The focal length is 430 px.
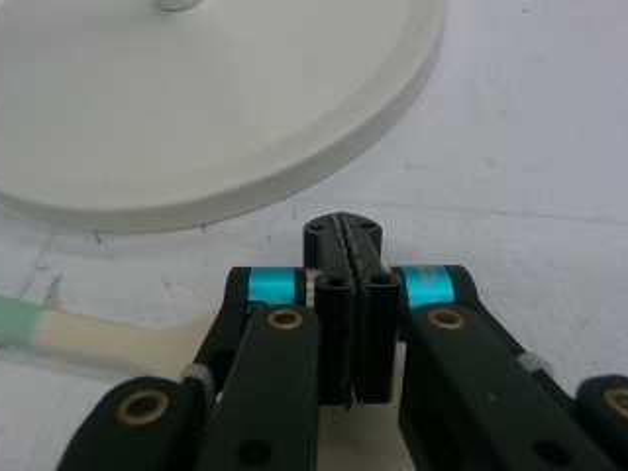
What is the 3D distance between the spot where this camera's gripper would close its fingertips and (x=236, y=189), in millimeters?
34

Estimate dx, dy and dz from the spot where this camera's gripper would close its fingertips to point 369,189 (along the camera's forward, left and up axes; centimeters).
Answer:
(1.9, -1.3, 2.0)

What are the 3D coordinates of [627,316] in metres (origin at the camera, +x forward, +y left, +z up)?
(0.106, -0.076, -0.020)

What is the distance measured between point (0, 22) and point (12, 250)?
0.391 feet

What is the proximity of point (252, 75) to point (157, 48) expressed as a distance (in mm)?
44

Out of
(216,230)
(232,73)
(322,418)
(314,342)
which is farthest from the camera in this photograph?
(232,73)

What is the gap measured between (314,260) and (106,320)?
64 millimetres

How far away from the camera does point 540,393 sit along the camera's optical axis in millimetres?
55

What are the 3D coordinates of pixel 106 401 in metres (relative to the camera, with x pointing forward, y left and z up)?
(0.055, 0.027, -0.022)

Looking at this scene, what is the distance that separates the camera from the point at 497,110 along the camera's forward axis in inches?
5.66

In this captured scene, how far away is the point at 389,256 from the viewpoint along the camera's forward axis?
11.9 cm

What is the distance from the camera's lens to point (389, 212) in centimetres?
12.7

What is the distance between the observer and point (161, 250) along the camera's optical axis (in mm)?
127

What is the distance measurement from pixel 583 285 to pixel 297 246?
7.5 cm

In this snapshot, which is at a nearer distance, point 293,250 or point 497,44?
point 293,250

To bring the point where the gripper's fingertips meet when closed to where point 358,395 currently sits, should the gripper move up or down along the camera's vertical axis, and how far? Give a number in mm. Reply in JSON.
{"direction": "down", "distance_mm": 24}

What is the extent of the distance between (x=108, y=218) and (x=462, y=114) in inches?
4.63

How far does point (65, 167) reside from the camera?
13.3cm

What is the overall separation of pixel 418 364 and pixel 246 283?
3.5 cm

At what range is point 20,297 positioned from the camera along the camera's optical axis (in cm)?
12.2

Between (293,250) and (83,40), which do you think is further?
(83,40)

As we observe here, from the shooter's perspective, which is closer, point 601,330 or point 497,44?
point 601,330

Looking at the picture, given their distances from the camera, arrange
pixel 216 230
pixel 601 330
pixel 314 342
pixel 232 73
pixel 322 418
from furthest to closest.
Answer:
pixel 232 73
pixel 216 230
pixel 601 330
pixel 322 418
pixel 314 342

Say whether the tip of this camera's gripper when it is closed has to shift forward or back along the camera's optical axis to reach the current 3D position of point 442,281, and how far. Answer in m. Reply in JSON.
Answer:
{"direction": "back", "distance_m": 0.031}

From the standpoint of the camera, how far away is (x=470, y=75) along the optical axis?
153 mm

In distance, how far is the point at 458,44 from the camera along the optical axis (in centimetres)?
16.2

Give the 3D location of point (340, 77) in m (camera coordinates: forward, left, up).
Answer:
(0.143, -0.009, 0.053)
